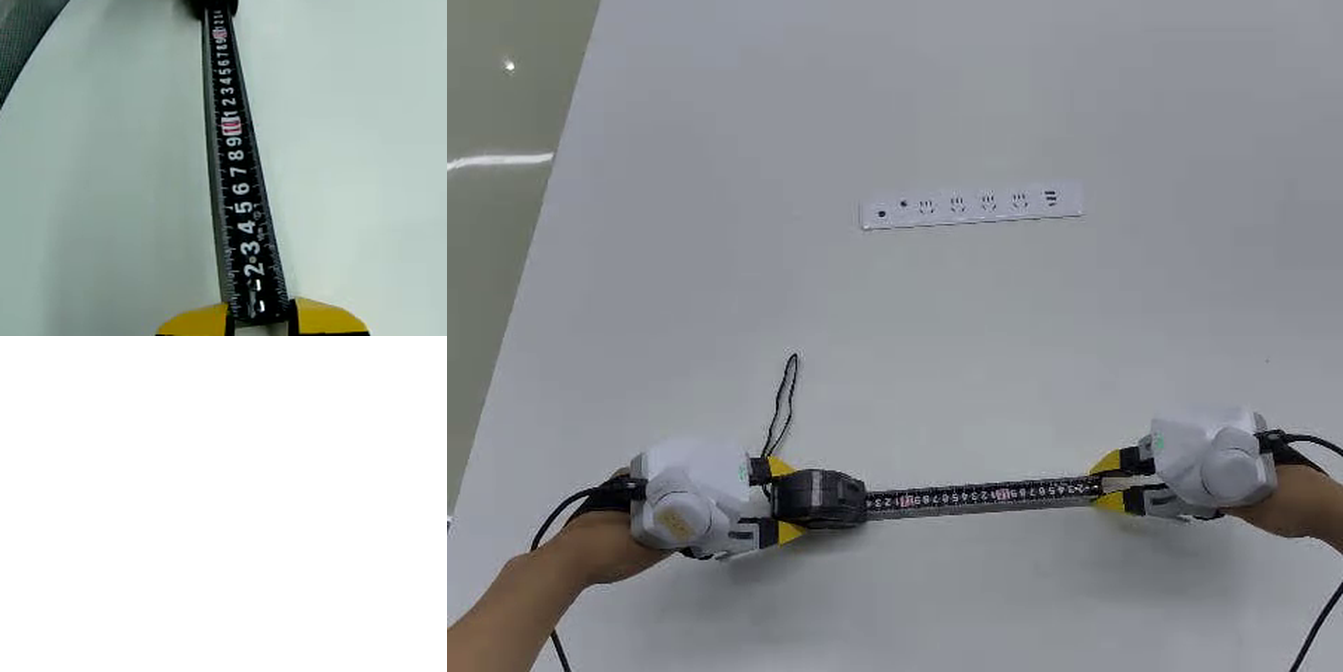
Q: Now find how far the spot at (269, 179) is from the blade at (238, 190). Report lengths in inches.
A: 0.9 inches.
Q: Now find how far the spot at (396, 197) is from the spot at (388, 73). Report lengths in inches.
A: 4.1 inches.
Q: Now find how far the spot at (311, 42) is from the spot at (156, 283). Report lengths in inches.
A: 8.0 inches.
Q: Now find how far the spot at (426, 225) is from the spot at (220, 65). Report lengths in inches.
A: 6.3 inches.
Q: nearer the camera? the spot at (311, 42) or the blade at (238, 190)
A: The blade at (238, 190).
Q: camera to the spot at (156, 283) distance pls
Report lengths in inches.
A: 5.4 inches.
